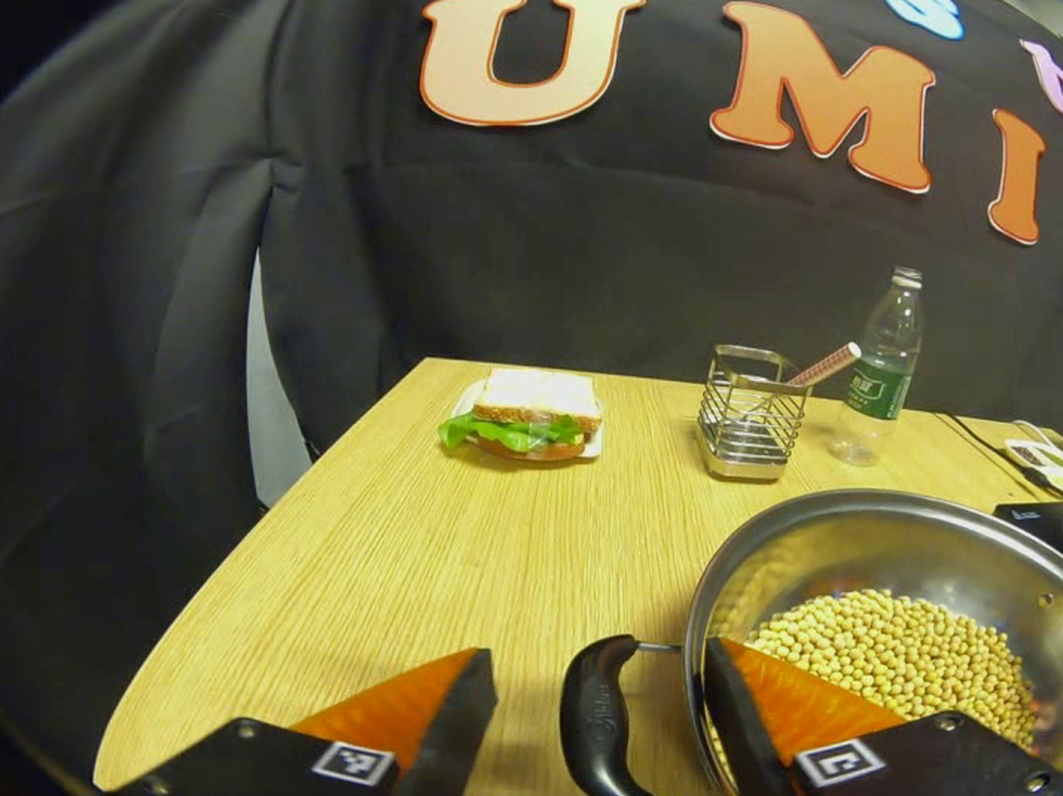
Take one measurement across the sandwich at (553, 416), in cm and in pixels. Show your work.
Physical span ≈ 10.5 cm
Edge pixels: (471, 409), (600, 421)
Span in the image = √((600 - 471)² + (421 - 409)²) = 130 px
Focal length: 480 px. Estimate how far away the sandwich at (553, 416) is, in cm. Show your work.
Depth = focal length × physical span / span in the image = 480 × 10.5 / 130 = 38.8 cm
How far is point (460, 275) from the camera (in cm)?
65.3
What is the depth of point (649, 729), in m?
0.17
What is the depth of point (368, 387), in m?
0.74
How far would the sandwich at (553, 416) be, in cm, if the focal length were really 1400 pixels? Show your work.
Depth = focal length × physical span / span in the image = 1400 × 10.5 / 130 = 113.1 cm
